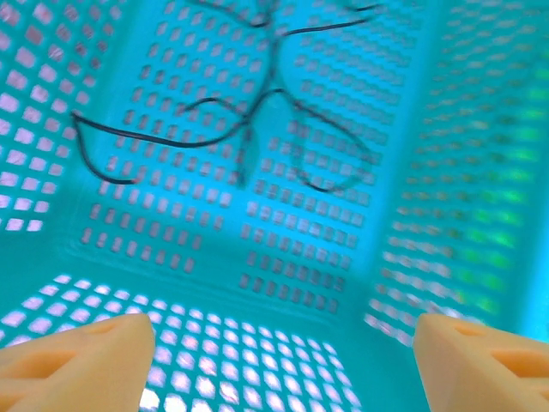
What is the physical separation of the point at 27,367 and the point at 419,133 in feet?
0.782

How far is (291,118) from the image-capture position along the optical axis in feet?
0.749

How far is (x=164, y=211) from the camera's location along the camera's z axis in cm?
21.1

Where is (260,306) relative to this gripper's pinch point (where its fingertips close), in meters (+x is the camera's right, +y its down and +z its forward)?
(-0.013, 0.030, 0.127)

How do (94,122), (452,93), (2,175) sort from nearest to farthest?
(2,175), (94,122), (452,93)

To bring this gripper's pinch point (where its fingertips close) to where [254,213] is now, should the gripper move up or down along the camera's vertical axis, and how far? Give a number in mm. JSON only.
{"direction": "up", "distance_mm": 31}

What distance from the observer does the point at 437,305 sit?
0.180 metres

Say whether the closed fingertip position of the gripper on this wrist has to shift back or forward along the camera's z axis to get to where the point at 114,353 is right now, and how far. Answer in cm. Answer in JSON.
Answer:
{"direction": "back", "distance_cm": 1.9}

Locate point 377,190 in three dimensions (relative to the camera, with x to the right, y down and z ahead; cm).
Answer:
(7.0, -1.2, 24.0)

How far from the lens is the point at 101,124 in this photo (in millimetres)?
201

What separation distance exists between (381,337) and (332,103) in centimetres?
15.7

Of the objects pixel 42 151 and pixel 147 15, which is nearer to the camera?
pixel 42 151

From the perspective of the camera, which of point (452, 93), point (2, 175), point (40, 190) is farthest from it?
point (452, 93)

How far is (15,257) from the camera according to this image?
0.168 m

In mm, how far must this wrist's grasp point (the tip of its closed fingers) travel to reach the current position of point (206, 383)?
75

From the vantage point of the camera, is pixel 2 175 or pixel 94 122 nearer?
pixel 2 175

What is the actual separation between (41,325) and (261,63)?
19.1 cm

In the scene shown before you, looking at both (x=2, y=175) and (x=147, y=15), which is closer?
(x=2, y=175)

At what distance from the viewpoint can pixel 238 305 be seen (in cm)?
21.7

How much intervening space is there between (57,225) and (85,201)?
2.0 centimetres

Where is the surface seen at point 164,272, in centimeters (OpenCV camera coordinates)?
(-7.1, 4.1, 20.9)

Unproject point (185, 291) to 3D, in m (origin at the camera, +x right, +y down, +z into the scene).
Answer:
(-0.058, 0.053, 0.210)

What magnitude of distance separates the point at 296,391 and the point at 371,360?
0.202 ft

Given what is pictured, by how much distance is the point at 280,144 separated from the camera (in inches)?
8.92

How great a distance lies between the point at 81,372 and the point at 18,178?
139mm

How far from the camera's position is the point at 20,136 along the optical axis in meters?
0.155

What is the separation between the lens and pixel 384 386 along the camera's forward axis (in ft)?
0.593
